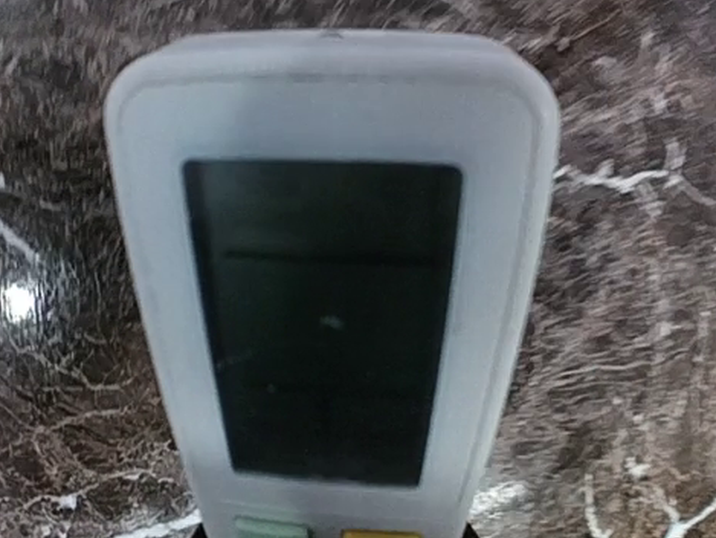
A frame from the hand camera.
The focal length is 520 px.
Looking at the spot at (x=60, y=228) and the spot at (x=553, y=428), the camera sits closer to the spot at (x=60, y=228).
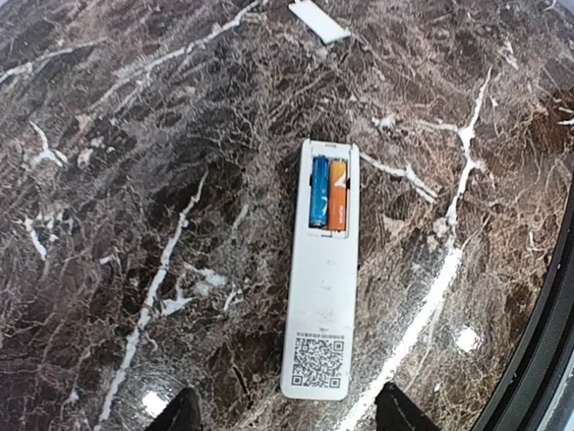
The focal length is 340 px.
Looking at the spot at (x=556, y=129) and the spot at (x=68, y=240), the camera sits closer to the spot at (x=68, y=240).
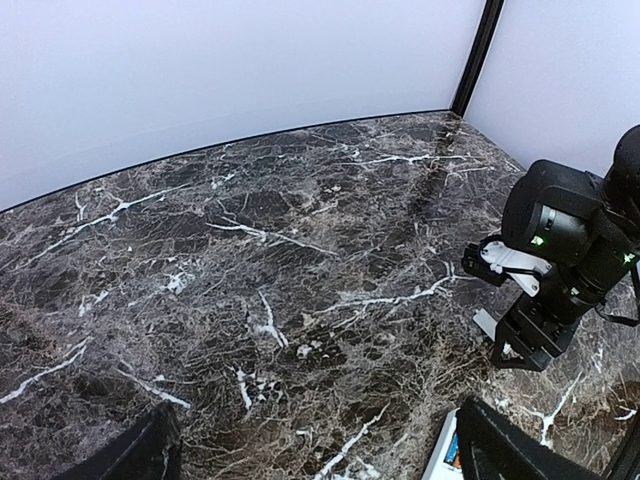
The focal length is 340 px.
Looking at the spot at (x=142, y=368) and the spot at (x=372, y=57), the camera sits closer to the spot at (x=142, y=368).
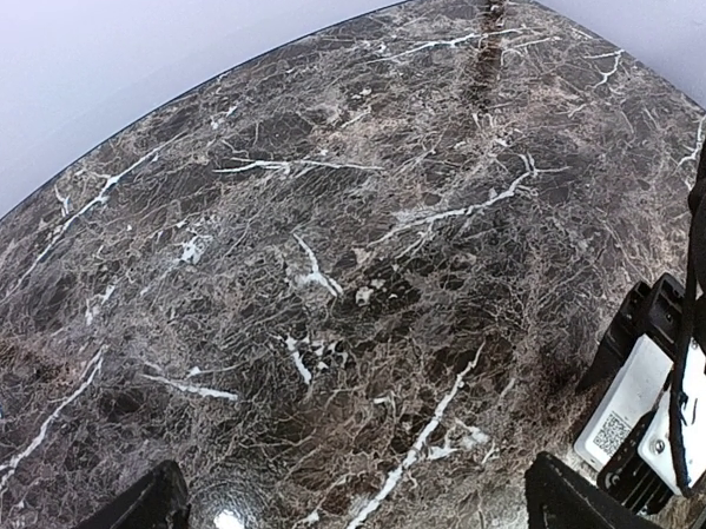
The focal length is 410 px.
Looking at the spot at (x=216, y=495) and the spot at (x=332, y=98), the camera sits closer to the spot at (x=216, y=495).
